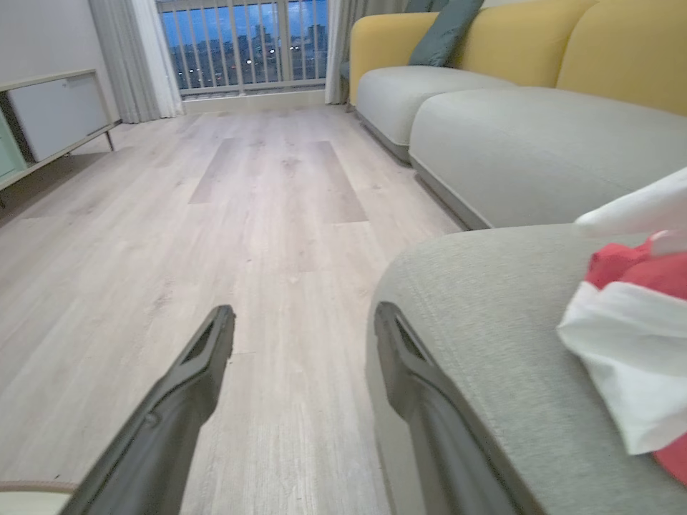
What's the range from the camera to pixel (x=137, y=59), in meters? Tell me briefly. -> Approximately 2.92 metres.
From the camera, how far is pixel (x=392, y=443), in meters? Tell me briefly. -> That's 0.41 metres.
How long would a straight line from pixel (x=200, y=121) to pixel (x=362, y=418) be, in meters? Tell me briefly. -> Around 3.20 metres.
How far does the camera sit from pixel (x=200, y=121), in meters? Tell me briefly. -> The depth is 3.12 metres.
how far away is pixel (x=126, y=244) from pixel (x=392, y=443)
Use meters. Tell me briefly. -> About 1.20 metres apart.
